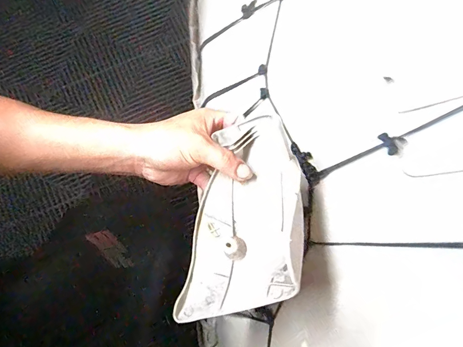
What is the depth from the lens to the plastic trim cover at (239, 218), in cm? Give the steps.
Opposite edges: (269, 114), (223, 316)
Physical span parallel to the image plane ~ 20.3 cm
Span in pixels = sqrt((269 - 223)**2 + (316 - 114)**2) = 207 px
Focal length ~ 330 px
Depth = focal length * physical span / span in pixels = 330 * 20.3 / 207 = 32.4 cm
